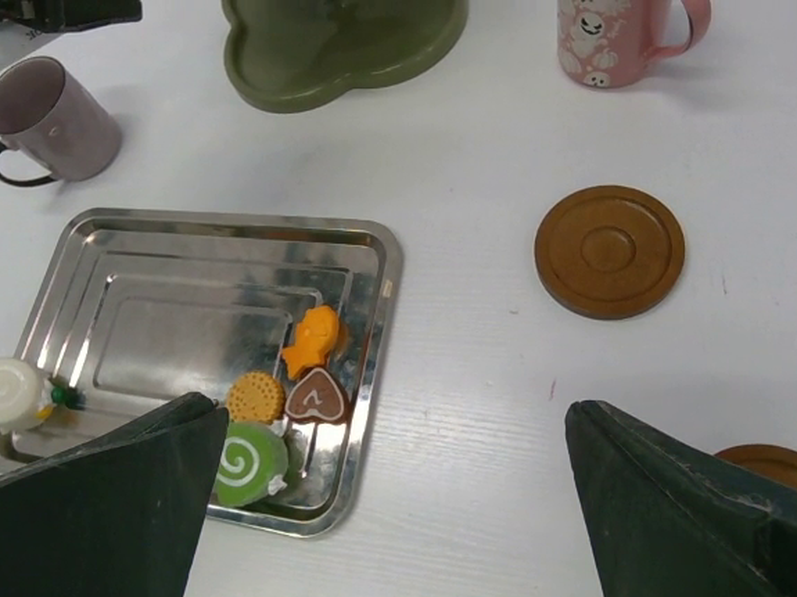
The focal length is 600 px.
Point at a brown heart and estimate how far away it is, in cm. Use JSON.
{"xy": [315, 405], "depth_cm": 46.2}
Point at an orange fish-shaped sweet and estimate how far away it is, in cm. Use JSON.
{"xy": [315, 335], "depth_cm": 47.4}
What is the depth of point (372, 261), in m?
0.50
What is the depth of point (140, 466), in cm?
10.4
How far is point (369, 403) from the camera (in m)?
0.46
